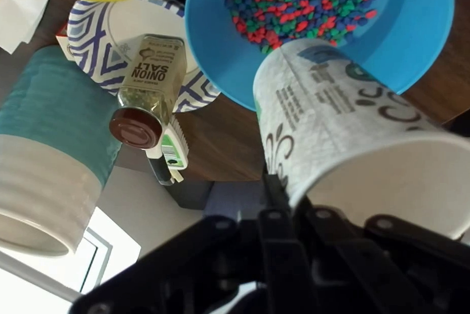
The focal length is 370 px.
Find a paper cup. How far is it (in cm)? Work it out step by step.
Location: (435, 167)
Endpoints: (254, 86), (463, 232)
Apparent span = √((463 - 254)² + (232 - 86)²) = 255 px
Real span ≈ 12.2 cm
Distance = focal length × real span / apparent span = 370 × 12.2 / 255 = 17.7 cm
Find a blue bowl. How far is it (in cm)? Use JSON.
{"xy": [394, 47], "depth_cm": 28.1}
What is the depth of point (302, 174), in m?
0.14
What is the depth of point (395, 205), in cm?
18.5
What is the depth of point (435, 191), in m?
0.17
